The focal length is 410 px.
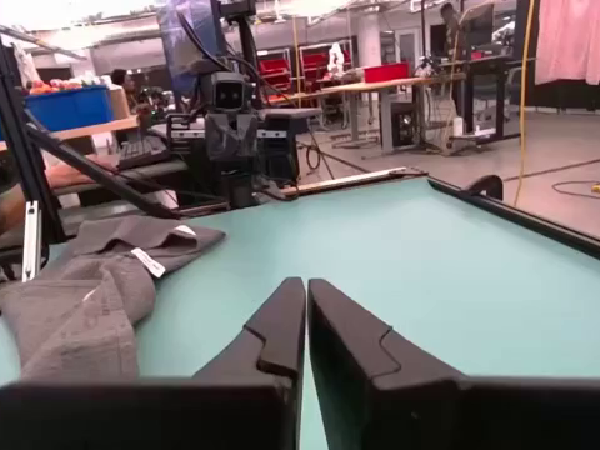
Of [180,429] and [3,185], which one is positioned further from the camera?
[3,185]

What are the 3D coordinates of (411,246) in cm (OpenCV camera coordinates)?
(14.2, 2.8, 53.5)

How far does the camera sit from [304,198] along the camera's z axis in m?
0.787

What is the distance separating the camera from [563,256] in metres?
0.463

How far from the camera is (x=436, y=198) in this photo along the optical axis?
2.262 ft

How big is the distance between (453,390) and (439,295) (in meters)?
0.405

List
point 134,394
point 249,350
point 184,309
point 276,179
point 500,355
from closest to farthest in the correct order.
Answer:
1. point 134,394
2. point 249,350
3. point 500,355
4. point 184,309
5. point 276,179

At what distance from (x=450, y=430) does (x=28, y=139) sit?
79.2 centimetres

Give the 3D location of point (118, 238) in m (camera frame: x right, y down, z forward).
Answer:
(-0.308, 0.022, 0.654)

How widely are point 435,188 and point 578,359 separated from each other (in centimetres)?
45.5

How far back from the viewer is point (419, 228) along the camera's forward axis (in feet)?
1.927

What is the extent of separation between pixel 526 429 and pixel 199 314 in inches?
17.20

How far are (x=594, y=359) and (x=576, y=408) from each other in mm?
347

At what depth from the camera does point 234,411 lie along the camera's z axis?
33 mm

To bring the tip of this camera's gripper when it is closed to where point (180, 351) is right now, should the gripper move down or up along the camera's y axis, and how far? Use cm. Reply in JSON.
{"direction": "down", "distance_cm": 10.5}

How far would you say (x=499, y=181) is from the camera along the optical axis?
680 millimetres

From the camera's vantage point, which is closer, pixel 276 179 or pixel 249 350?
pixel 249 350

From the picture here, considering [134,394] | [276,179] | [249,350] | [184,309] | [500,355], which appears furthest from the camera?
[276,179]

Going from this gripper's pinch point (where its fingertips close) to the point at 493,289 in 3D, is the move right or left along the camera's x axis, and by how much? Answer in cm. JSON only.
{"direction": "right", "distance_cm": 19.0}

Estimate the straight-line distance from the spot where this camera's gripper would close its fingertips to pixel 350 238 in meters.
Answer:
0.481

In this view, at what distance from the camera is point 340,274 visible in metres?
0.490

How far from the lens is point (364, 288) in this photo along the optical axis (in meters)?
0.451

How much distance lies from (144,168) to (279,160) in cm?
40.5

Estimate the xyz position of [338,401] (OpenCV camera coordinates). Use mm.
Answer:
(7, 32, 74)

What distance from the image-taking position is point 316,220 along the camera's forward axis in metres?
0.666

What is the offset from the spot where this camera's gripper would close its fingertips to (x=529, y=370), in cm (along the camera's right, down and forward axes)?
(16.7, 8.8, 20.1)
